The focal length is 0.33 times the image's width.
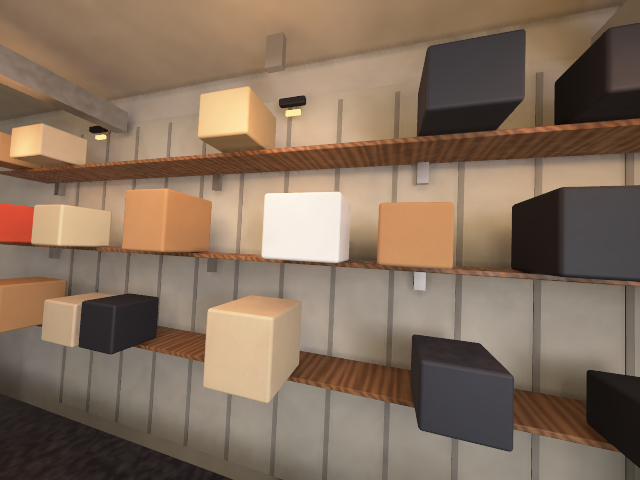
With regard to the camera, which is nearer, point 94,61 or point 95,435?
point 95,435

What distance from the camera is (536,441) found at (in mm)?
1138

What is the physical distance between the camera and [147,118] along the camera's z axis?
6.519ft

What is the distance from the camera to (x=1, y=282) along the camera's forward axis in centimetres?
162.9

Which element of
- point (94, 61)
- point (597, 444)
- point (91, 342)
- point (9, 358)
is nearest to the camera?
point (597, 444)

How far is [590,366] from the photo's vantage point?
1.10 m

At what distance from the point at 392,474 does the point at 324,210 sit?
1537 millimetres

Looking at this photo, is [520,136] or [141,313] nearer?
[520,136]

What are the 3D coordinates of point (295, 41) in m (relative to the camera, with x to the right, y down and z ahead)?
(-0.151, -1.220, 1.429)

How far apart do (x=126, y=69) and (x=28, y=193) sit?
73.97 inches

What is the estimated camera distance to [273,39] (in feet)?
4.11

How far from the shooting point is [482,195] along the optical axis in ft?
4.12

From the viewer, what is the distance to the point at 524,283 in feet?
3.89

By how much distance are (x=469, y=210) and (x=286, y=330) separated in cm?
115.3

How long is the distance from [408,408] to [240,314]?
3.567 ft

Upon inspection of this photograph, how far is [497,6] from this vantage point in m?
1.18

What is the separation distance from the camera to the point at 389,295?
4.453 feet

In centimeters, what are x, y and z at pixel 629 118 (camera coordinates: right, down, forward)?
(116.6, -45.8, 87.6)

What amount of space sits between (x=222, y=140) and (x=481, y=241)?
1475 millimetres

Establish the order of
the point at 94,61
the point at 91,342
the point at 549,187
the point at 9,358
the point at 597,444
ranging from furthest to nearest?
the point at 9,358
the point at 94,61
the point at 91,342
the point at 549,187
the point at 597,444

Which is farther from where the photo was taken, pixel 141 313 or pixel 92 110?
pixel 92 110

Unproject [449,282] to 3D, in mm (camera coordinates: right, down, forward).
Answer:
(713, 234, 1279)

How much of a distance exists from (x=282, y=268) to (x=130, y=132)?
1.84 meters
